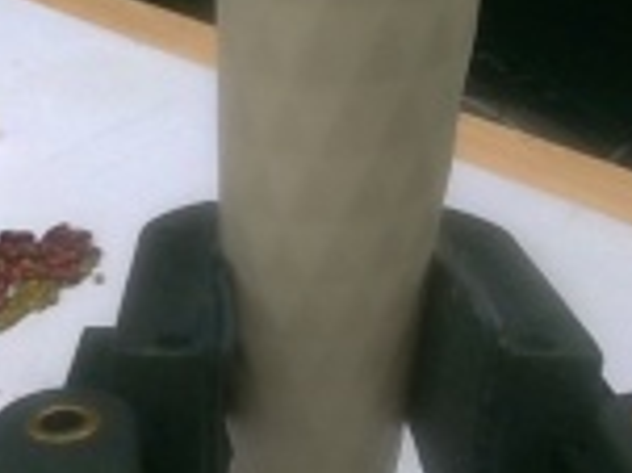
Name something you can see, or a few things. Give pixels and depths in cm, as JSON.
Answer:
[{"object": "brush handle", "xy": [345, 173], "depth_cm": 7.9}]

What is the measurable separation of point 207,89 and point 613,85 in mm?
1461

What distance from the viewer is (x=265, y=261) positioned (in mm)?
86

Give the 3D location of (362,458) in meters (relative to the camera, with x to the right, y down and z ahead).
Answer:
(0.005, 0.024, 0.099)

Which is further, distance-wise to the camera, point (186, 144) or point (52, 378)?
point (186, 144)

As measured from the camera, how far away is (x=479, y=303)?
0.082 metres

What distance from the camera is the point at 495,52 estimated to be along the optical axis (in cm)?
208.7

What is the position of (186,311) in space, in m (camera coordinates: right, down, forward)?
(-0.012, 0.007, 0.080)

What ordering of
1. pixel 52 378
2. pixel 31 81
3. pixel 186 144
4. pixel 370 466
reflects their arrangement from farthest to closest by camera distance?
pixel 31 81 → pixel 186 144 → pixel 52 378 → pixel 370 466

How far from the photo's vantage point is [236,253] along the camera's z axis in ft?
0.289

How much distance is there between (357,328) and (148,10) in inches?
26.68

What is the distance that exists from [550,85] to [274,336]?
6.546 feet

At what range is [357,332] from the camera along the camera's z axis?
0.089 meters

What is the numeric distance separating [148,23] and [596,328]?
438 millimetres

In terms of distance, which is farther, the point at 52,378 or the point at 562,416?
the point at 52,378

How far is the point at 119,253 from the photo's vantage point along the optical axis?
41.9 cm

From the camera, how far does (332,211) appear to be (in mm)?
81

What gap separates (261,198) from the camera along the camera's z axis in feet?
0.271
